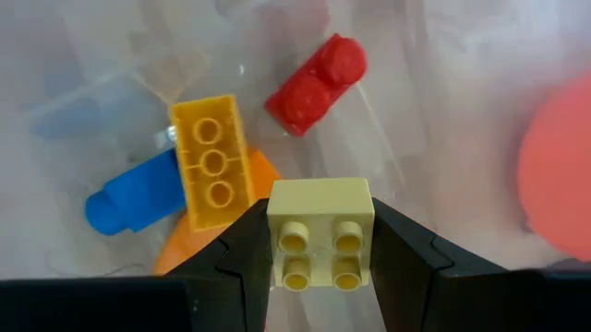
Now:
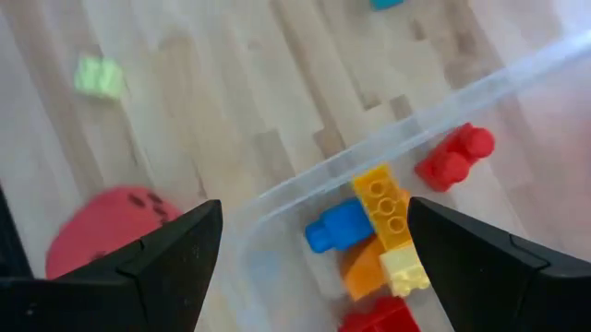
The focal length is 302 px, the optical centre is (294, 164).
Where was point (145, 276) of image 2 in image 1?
on the gripper
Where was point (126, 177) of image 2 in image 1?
out of view
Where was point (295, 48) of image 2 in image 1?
out of view
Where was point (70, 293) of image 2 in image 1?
on the gripper
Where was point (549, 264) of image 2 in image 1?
on the gripper
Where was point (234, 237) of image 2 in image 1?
out of view
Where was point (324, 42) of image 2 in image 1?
out of view
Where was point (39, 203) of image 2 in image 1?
out of view
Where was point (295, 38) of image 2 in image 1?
out of view
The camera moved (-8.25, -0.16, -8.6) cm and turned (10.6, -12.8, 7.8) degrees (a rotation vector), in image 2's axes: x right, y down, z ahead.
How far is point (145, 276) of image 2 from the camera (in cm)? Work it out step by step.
Match in image 1: it moves with the camera, so can't triangulate
Depth by eye: about 6.0 cm
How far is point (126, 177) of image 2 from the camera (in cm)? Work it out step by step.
Match in image 1: out of view, so can't triangulate
Depth by eye: about 29.6 cm
